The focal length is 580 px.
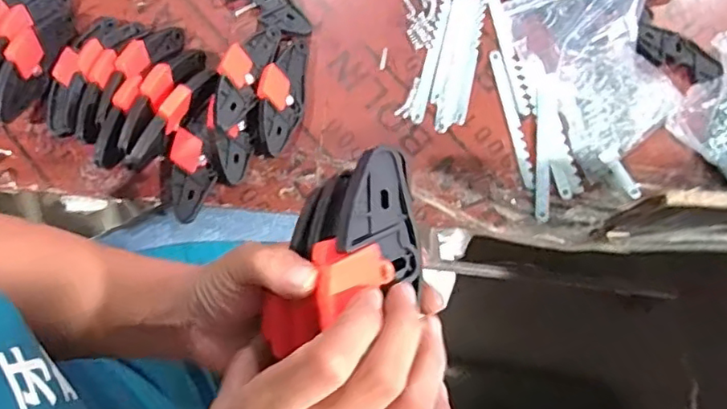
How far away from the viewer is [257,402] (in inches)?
9.86

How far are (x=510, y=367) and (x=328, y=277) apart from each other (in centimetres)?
120.3

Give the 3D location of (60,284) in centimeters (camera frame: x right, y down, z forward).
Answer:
(-18.4, 4.8, 33.8)

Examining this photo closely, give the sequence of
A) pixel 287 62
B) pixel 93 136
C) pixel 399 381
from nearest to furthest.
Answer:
pixel 399 381, pixel 93 136, pixel 287 62

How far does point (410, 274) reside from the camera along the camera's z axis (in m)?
0.289

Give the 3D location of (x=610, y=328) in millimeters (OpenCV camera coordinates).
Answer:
(537, 270, 1354)

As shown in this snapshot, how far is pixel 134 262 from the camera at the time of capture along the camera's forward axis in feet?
1.145

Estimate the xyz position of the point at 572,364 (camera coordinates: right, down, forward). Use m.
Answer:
(0.458, 0.353, 1.361)

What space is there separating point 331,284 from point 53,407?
13.9 cm

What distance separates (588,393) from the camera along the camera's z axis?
1.321 meters

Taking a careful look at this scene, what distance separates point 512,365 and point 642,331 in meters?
0.283

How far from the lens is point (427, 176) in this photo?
23.03 inches

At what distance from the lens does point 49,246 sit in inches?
13.59

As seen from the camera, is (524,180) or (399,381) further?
(524,180)

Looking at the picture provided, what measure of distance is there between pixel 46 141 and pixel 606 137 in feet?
1.826

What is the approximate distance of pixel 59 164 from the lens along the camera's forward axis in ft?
1.756

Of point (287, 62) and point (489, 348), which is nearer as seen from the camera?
point (287, 62)

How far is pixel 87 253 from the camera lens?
346mm

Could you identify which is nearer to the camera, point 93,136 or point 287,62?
point 93,136

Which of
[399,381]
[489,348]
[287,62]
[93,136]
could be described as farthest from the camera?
[489,348]

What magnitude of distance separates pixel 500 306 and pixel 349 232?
1.172 metres

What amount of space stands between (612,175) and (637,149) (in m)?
0.043

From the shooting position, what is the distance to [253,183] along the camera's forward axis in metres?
0.558
